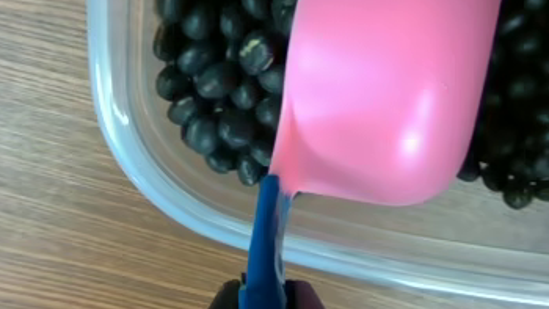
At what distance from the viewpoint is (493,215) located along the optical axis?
0.207 metres

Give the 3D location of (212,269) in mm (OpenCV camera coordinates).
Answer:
(-28, 52, 236)

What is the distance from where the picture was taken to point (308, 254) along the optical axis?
128 mm

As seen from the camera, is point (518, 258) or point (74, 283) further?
point (74, 283)

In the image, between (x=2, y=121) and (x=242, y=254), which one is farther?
(x=242, y=254)

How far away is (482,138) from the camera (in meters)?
0.143

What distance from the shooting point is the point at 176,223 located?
0.223m

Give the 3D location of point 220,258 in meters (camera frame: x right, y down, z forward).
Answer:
(-0.024, 0.046, 0.232)

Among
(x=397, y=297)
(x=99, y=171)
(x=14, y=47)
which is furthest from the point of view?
(x=397, y=297)

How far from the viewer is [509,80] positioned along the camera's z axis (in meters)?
0.134

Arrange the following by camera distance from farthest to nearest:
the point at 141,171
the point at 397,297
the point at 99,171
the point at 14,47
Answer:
the point at 397,297
the point at 99,171
the point at 14,47
the point at 141,171

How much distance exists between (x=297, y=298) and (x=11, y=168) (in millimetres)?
176

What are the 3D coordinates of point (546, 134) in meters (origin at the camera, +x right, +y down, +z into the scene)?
(0.072, -0.006, 0.135)

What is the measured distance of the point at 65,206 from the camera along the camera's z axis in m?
0.223

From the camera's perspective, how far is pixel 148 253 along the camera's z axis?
23.4cm

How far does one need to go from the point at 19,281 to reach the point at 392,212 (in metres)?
0.183

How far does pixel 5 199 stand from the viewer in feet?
0.737

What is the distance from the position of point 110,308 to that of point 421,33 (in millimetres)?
217

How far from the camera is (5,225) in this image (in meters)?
0.233

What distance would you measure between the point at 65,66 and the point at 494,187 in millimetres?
153

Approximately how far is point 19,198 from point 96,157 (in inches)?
1.81

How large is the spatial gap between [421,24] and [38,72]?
5.90 inches

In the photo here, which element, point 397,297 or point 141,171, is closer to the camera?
point 141,171
